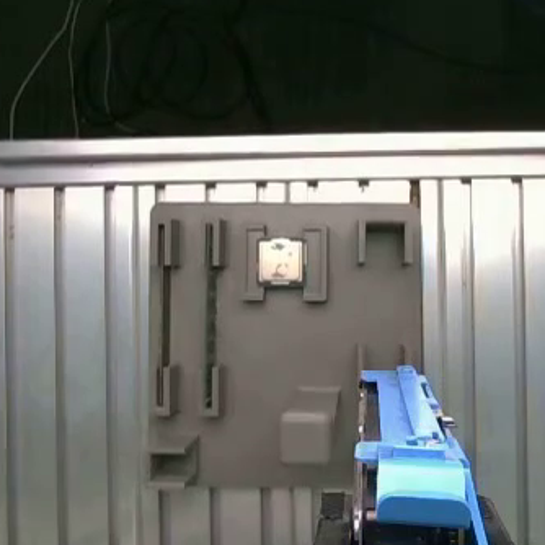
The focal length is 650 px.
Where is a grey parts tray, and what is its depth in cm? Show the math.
Position in the image: (278, 299)
Endpoints: (284, 206), (284, 485)
Size in pixels = 485 - 206 = 279 px
True size: about 21.3 cm
Depth = focal length * true size / size in pixels = 650 * 21.3 / 279 = 49.6 cm
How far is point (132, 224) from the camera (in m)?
0.50
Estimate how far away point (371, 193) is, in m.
0.50
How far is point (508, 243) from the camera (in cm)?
50.4
